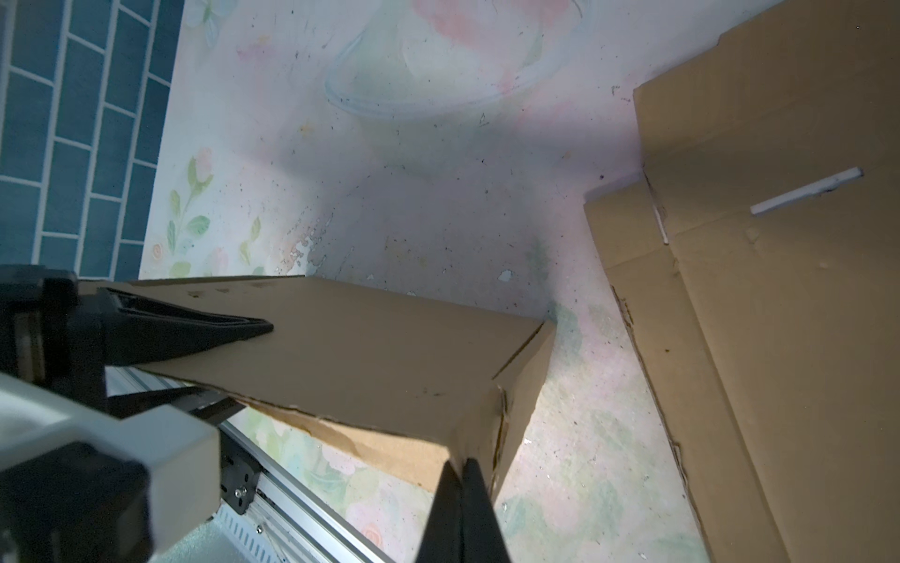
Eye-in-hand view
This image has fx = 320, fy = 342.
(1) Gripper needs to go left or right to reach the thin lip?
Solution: left
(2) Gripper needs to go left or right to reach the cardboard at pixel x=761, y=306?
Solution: right
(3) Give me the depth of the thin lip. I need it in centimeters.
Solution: 33.3cm
